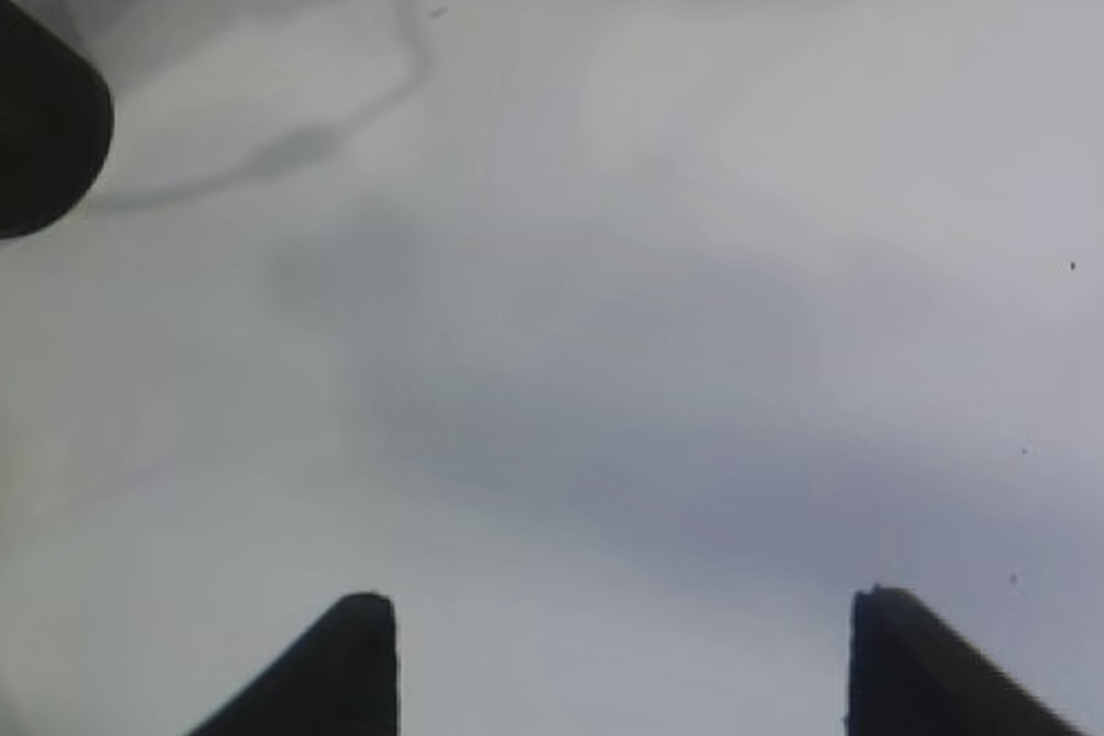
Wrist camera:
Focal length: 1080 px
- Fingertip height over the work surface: 18.9 centimetres.
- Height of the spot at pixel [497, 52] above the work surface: 0.0 centimetres.
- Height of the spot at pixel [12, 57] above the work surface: 4.4 centimetres.
